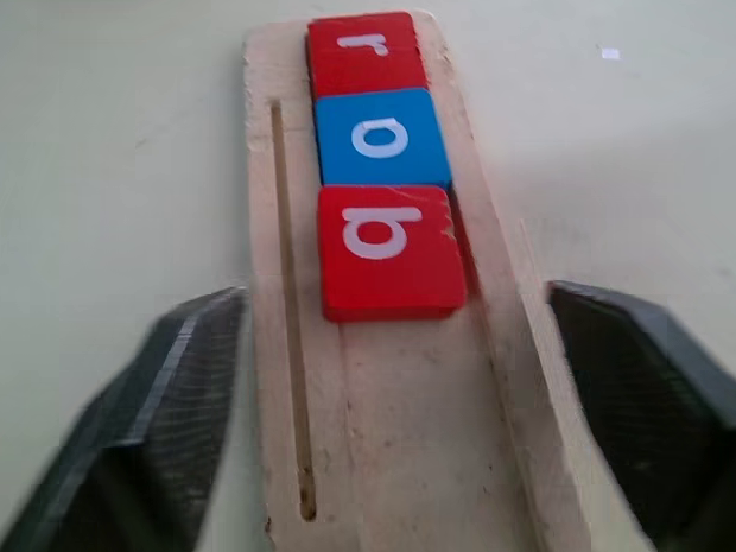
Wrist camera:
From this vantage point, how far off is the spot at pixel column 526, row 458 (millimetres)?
From where the picture was taken, the spot at pixel column 526, row 458 is about 89 millimetres away.

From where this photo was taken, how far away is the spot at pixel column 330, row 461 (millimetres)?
The range from the camera to the spot at pixel column 330, row 461 is 89 millimetres.

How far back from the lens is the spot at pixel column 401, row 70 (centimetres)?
Seen from the camera, the spot at pixel column 401, row 70 lies at a depth of 12.4 centimetres.

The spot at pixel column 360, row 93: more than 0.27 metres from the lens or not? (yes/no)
no

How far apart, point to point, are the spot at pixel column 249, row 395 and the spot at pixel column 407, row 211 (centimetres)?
The 3D distance between the spot at pixel column 249, row 395 and the spot at pixel column 407, row 211 comes to 5.2 centimetres.

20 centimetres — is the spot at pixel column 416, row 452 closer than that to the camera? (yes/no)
yes

